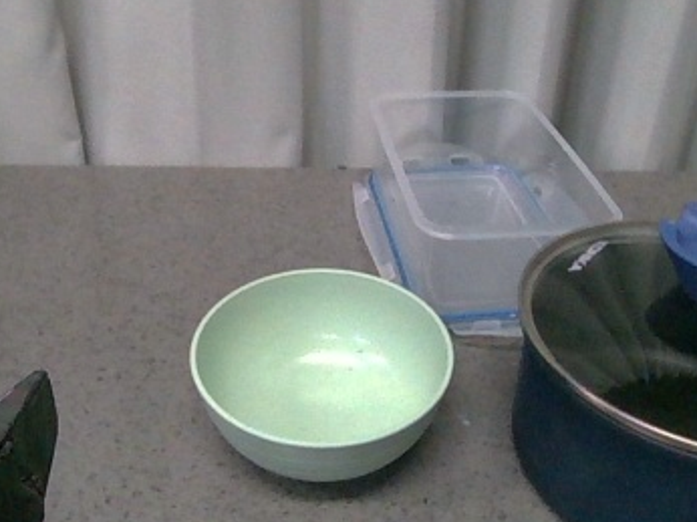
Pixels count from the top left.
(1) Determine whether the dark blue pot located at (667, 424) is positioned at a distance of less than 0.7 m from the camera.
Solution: Yes
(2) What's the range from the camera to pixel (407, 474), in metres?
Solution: 0.417
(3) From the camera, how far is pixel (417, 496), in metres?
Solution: 0.406
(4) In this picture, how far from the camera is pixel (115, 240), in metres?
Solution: 0.593
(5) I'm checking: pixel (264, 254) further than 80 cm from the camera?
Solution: No
